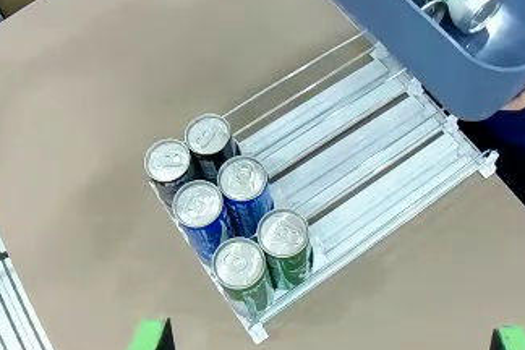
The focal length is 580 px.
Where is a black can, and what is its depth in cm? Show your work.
Position in the image: (213, 145)
Edges: (193, 155), (232, 138)
Size in the image = sqrt((232 - 193)**2 + (155 - 138)**2) = 43 px
True size ~ 4.6 cm
Depth = focal length * true size / size in the image = 580 * 4.6 / 43 = 62.0 cm
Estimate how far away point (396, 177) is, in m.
0.743
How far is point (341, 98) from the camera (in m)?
0.795
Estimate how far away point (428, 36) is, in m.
0.453
